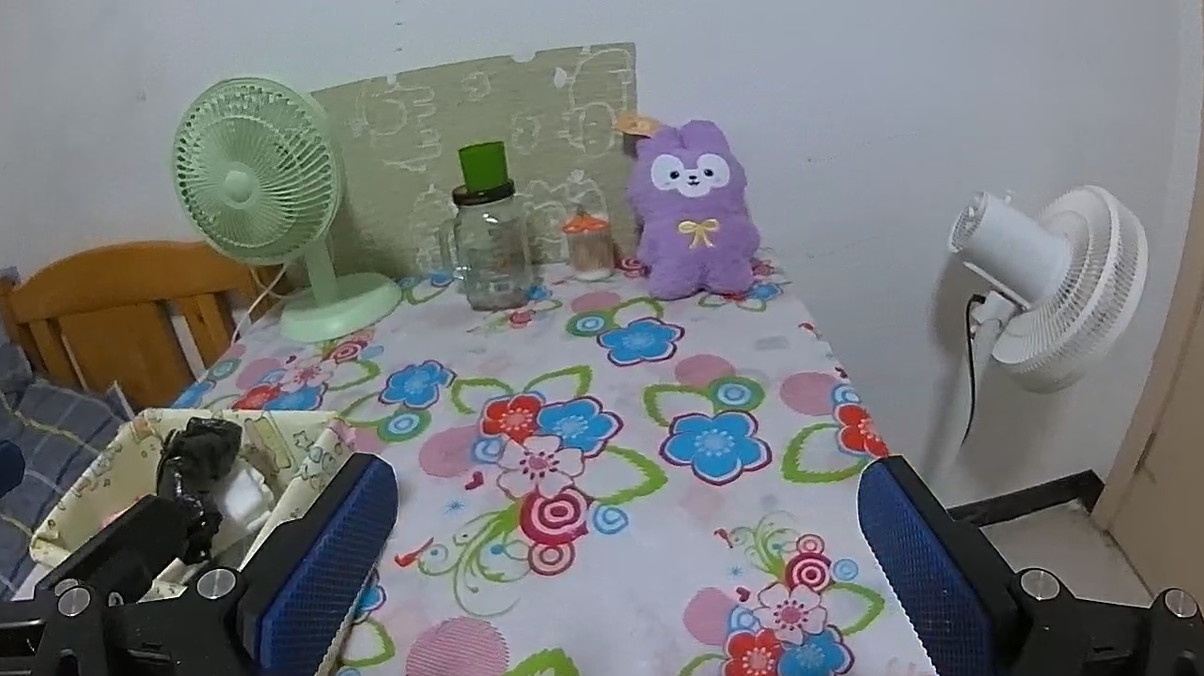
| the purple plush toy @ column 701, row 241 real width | 12.1 cm |
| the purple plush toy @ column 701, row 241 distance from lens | 63.0 cm |
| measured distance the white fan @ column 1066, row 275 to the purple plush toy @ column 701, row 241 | 47.2 cm |
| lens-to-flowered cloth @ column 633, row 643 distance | 26.8 cm |
